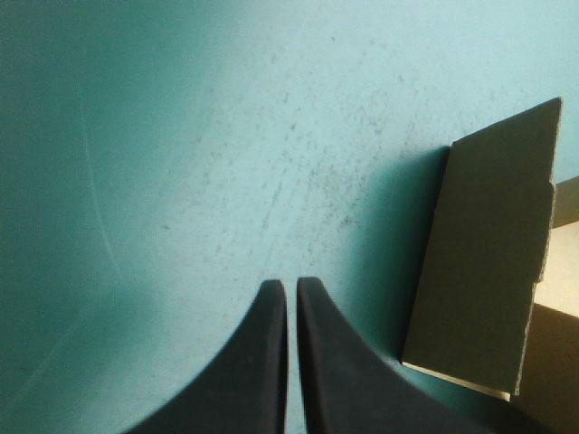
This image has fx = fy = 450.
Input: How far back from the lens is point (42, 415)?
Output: 23.3 centimeters
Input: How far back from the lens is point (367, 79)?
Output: 35.9 centimeters
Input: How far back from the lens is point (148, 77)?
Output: 29.0 centimeters
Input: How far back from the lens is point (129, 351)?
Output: 25.5 centimeters
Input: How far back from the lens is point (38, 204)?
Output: 25.1 centimeters
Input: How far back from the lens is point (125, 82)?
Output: 28.3 centimeters
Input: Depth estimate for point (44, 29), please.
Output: 27.1 centimeters
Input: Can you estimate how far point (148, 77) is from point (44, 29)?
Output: 6.4 centimeters
